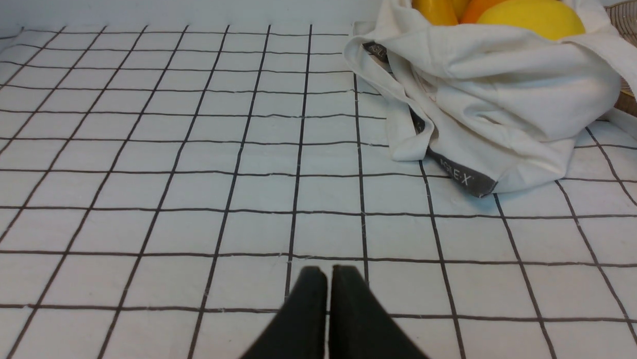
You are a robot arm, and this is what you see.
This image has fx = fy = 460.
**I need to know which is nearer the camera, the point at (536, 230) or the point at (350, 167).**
The point at (536, 230).

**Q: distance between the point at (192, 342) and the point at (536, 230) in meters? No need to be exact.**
Approximately 0.23 meters.

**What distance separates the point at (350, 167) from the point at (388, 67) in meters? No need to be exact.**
Approximately 0.13 meters.

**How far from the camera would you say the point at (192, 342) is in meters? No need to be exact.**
Approximately 0.25 meters.

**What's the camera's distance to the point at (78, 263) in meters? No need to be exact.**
Approximately 0.29 meters.

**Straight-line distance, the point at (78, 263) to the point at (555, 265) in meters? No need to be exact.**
Approximately 0.30 meters.

